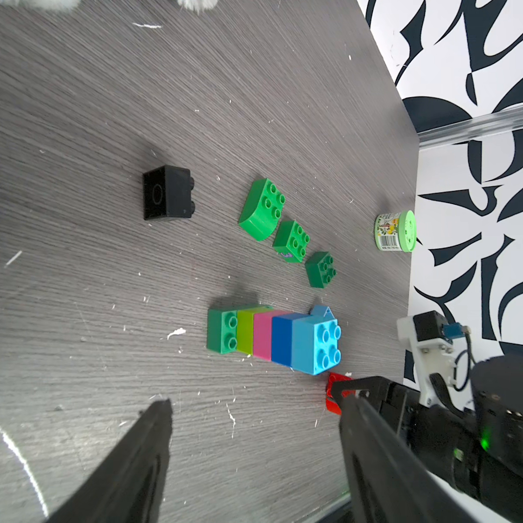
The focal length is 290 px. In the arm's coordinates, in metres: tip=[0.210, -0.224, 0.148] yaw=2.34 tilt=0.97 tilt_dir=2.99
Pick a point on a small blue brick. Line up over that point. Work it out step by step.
Small blue brick: at (282, 322)
Where the gripper would land: (93, 347)
Offset right in the picture ≈ 0.104 m
Offset up in the picture ≈ 0.008 m
Picture right, in the arm's axes = (cos(yaw), sin(yaw)) = (cos(2.34), sin(2.34)) = (-0.696, 0.718)
Picture up, in the arm's axes = (-sin(yaw), cos(yaw)) = (-0.718, -0.696)
Move = offset right · picture right + offset up · picture up = 0.104 · (-0.696, 0.718) + 0.008 · (-0.718, -0.696) = (-0.078, 0.069) m
Goal = tip + move = (0.210, -0.224) + (-0.078, 0.069) = (0.132, -0.155) m
Length of the move = √((-0.078)² + 0.069²) = 0.104 m
Lined up before the move (within 0.02 m)? 0.104 ≥ 0.02, so no
